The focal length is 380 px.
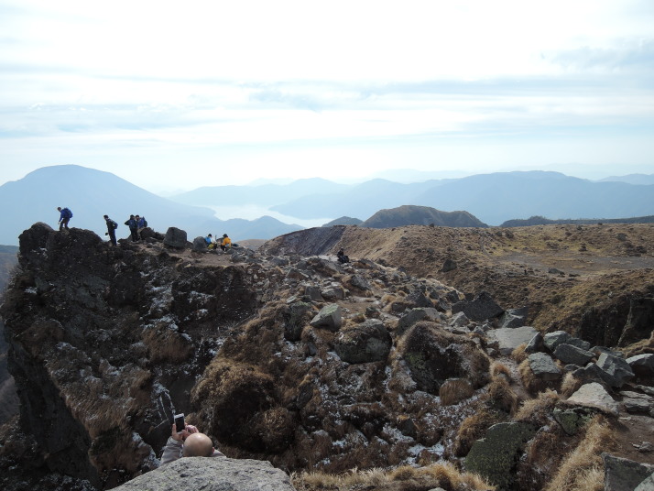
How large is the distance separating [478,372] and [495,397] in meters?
1.55

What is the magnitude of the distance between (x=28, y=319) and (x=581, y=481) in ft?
89.9

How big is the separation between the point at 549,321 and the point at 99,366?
35311mm

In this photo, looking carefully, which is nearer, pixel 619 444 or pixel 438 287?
pixel 619 444

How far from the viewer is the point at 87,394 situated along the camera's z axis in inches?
768

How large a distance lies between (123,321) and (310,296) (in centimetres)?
1180

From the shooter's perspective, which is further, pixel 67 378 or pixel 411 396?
pixel 67 378

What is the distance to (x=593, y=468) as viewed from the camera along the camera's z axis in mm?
8266

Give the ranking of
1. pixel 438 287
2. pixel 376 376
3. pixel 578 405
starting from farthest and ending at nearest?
pixel 438 287
pixel 376 376
pixel 578 405

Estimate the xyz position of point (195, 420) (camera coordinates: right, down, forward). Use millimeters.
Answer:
(-5494, 7331, 15680)

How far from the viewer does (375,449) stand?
13.0 m

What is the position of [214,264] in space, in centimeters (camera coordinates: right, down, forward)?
(-781, 131, 2612)

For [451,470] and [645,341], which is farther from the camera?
[645,341]

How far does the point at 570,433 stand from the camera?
10.1m

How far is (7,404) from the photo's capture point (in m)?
71.1

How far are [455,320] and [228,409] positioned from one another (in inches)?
456

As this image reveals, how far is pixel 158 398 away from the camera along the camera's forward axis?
1888 cm

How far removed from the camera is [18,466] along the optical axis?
22703mm

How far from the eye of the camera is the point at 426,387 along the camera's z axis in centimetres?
1470

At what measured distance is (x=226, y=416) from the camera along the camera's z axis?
14.9m

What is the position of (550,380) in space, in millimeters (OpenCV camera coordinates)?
(7636, 4625, 12844)

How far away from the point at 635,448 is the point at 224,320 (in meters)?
18.8

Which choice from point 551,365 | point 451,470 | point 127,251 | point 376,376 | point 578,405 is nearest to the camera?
point 451,470
